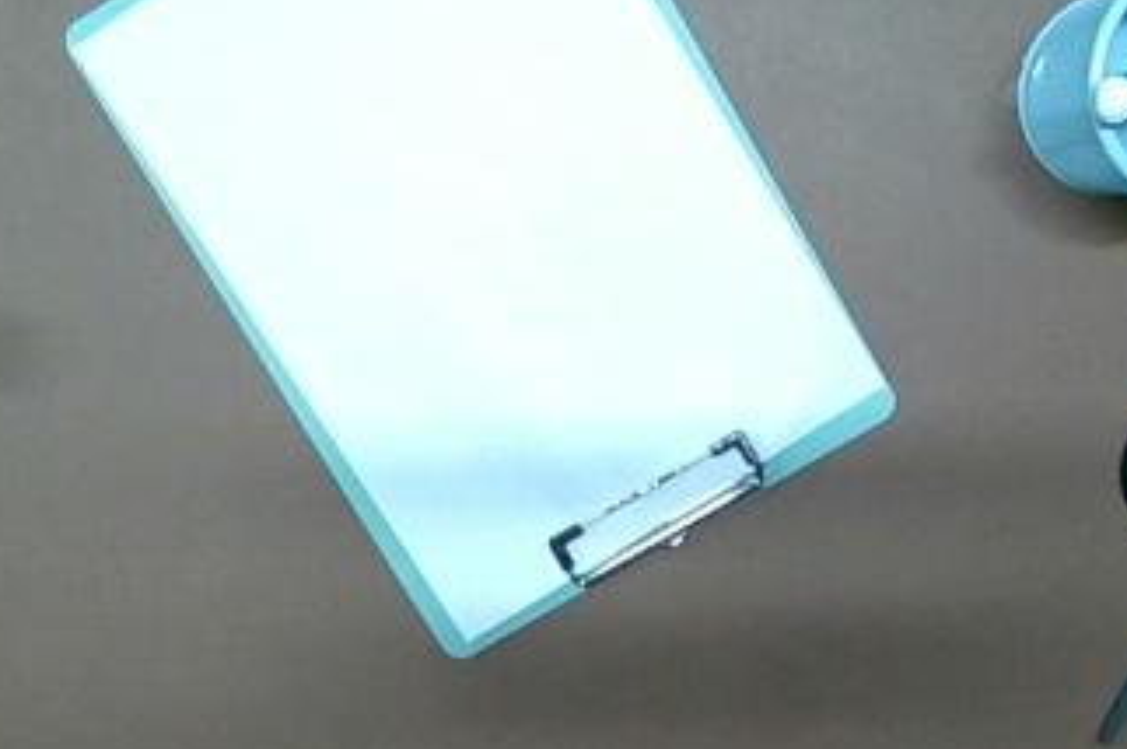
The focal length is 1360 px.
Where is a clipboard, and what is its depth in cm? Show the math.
Pixel: (421, 103)
Endpoints: (259, 356), (713, 73)
Apparent span = sqrt((713 - 259)^2 + (356 - 73)^2) = 535 px
True span: about 22.3 cm
Distance from the camera = focal length * true span / apparent span = 1360 * 22.3 / 535 = 56.7 cm
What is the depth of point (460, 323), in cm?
56.8
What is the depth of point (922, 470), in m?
0.58
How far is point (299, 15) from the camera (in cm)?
55.0
